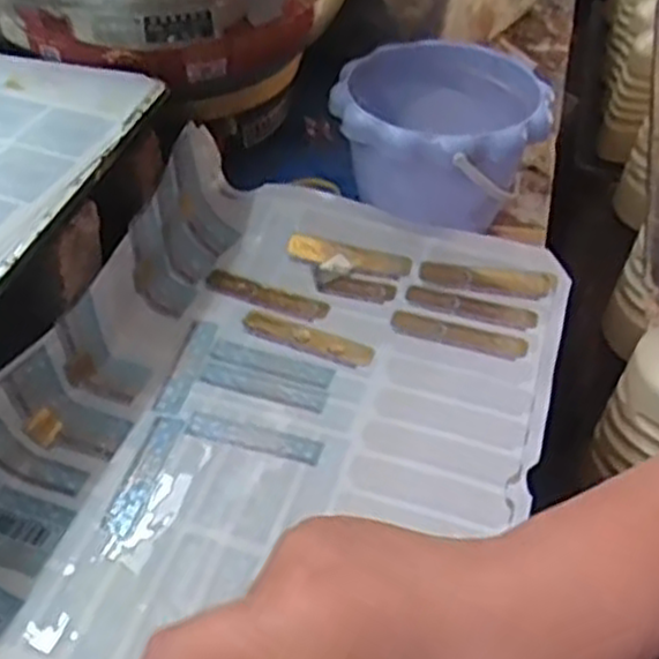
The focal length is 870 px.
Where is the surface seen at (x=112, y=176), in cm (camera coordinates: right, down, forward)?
(-13.1, -9.3, 52.1)

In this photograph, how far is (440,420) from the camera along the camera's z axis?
54.2 centimetres

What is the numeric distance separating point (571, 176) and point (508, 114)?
2.258ft

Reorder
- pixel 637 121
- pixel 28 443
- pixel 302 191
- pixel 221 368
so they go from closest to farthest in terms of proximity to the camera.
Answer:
pixel 28 443
pixel 221 368
pixel 302 191
pixel 637 121

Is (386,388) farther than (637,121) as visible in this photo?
No

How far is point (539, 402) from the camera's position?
0.56 meters

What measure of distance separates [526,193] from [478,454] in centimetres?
28.4

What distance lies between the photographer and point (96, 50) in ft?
1.87

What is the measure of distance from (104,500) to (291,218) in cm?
26.4

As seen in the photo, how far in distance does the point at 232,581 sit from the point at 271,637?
0.23m

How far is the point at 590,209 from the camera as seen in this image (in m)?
1.33

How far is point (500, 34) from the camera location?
3.097ft

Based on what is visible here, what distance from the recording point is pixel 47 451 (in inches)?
20.15

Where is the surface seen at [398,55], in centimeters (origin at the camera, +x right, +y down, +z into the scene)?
(5.5, -21.8, 68.1)

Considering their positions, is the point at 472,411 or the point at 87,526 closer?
the point at 87,526

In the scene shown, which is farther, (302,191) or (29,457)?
(302,191)

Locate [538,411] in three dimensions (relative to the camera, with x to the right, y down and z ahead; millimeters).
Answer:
(134, 52, 558)

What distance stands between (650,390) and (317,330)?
11.45 inches

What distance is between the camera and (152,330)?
589 mm

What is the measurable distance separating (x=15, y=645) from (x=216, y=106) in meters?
0.40

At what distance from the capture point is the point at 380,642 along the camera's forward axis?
0.756 feet

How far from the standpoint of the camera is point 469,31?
854 mm

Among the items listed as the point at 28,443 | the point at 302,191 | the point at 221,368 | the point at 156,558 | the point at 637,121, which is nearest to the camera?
the point at 156,558
